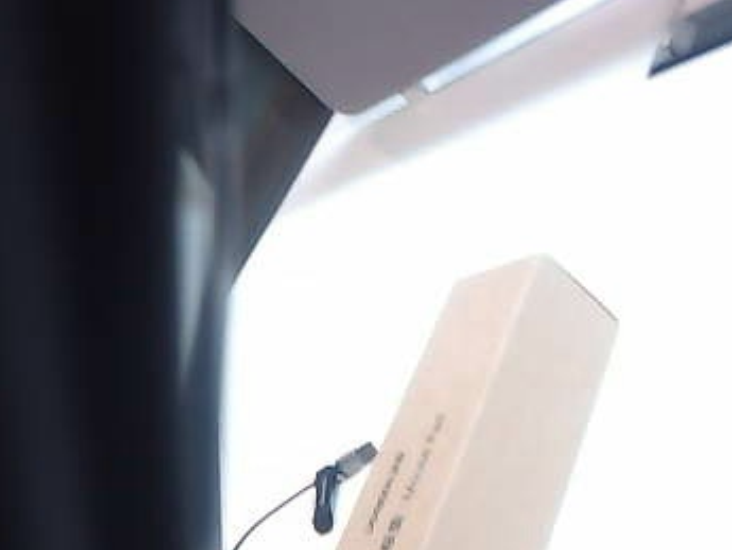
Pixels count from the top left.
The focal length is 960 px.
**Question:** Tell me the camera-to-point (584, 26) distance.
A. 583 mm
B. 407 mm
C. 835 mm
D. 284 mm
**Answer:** C

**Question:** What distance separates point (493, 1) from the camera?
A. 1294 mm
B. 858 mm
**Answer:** B

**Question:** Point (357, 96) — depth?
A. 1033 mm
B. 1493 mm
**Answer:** A

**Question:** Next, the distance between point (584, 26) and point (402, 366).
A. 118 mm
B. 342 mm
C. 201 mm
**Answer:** B

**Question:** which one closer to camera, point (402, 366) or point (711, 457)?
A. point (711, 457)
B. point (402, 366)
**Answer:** A

